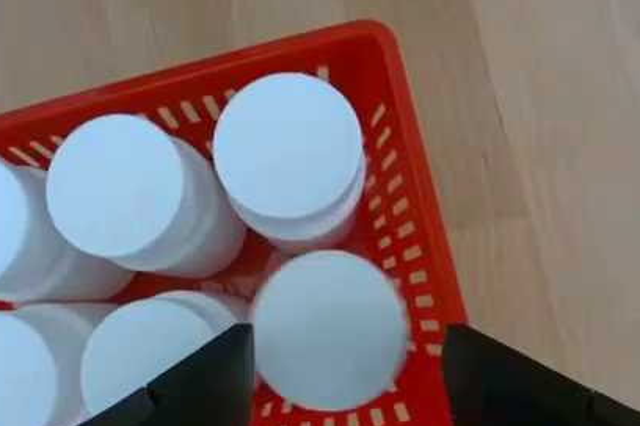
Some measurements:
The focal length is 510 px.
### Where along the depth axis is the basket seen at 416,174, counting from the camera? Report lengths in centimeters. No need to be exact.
13 centimeters

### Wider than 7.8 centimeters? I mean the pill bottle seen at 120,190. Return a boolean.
false

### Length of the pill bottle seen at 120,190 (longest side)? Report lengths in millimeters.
57 millimeters

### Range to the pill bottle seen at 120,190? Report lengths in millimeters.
119 millimeters

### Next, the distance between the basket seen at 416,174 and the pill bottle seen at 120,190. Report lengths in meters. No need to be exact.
0.07 meters

